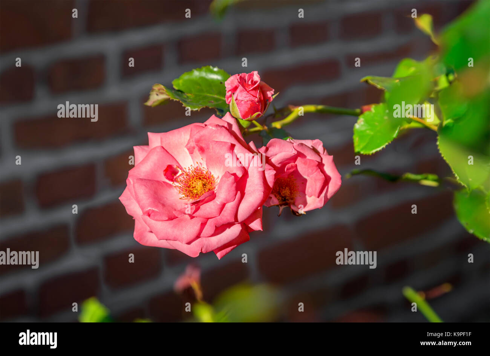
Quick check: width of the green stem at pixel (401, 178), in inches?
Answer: 0.2in.
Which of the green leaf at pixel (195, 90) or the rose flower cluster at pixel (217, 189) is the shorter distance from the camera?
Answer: The rose flower cluster.
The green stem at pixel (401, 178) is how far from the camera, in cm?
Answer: 34.6cm.
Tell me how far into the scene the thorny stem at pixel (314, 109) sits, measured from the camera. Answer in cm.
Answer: 30.4cm.
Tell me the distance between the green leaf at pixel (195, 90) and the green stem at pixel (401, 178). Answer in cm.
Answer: 15.0cm.
